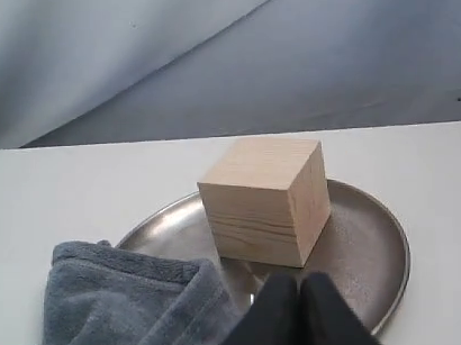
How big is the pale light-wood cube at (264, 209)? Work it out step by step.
Physical size ≈ 11.1 cm
Edges: (264, 137), (264, 262)
Size in pixels = 262 - 137 = 125 px
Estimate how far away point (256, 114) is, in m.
0.99
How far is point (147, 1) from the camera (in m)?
0.86
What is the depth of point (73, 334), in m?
0.40
